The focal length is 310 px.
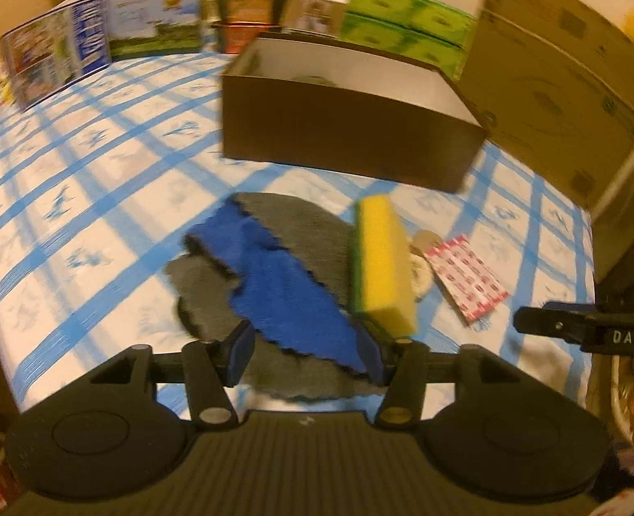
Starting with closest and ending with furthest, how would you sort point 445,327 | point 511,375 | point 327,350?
1. point 511,375
2. point 327,350
3. point 445,327

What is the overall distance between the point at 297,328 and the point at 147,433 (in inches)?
7.49

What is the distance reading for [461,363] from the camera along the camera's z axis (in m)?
0.083

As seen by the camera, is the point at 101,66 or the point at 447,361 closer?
the point at 447,361

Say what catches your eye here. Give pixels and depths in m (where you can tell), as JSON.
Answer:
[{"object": "blue cloth", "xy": [283, 287], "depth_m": 0.255}, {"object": "yellow sponge", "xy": [384, 267], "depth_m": 0.230}, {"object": "large cardboard box", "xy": [564, 97]}, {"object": "grey cloth", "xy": [303, 234], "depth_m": 0.274}, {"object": "brown box", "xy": [349, 122], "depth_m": 0.333}]

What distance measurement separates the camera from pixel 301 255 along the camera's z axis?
0.871ft

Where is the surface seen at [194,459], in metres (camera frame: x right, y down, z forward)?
(-0.022, 0.038, 0.045)

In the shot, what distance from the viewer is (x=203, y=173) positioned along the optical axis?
1.171 feet

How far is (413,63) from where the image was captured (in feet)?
1.539

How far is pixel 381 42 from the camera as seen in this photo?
523 millimetres

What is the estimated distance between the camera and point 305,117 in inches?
13.01

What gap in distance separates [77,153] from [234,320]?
0.384m

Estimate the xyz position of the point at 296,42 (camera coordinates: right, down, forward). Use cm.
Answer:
(-3.2, -37.8, 44.7)

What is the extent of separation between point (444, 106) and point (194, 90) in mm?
455

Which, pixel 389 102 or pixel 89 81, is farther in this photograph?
pixel 89 81

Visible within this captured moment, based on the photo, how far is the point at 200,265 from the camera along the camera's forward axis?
262 mm

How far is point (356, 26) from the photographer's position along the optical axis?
0.507m

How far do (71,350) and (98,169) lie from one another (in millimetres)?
258
